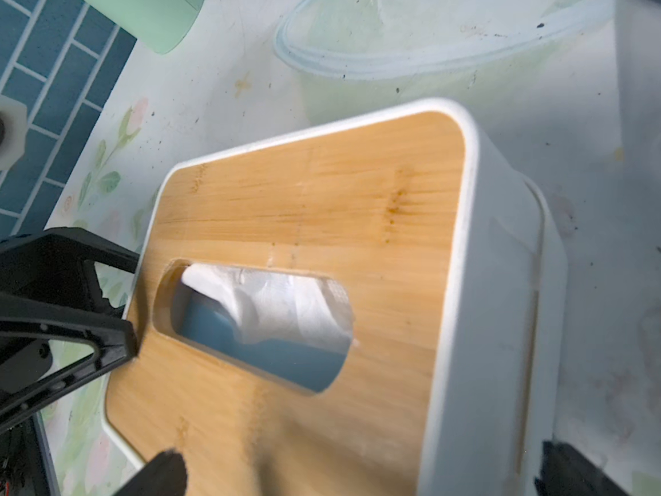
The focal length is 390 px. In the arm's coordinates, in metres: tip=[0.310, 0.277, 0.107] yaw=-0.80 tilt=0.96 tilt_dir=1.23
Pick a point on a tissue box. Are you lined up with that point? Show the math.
Tissue box: at (380, 474)
Going straight down, the gripper lands at: (355, 462)
Error right in the image ~ 0.009 m
Error up in the image ~ -0.001 m
Image right, in the arm's axes = (cos(yaw), sin(yaw)) = (cos(-0.80), sin(-0.80)) = (0.697, -0.717)
Image up, in the arm's axes = (-sin(yaw), cos(yaw)) = (0.717, 0.697)
Move = error right * image right + error up * image up = 0.009 * (0.697, -0.717) + (-0.001) * (0.717, 0.697) = (0.006, -0.007) m
Goal = tip + move = (0.310, 0.277) + (0.006, -0.007) = (0.316, 0.270) m
Length of the move = sqrt(0.006**2 + (-0.007)**2) = 0.009 m
Lined up (within 0.02 m)? 0.009 < 0.02, so yes
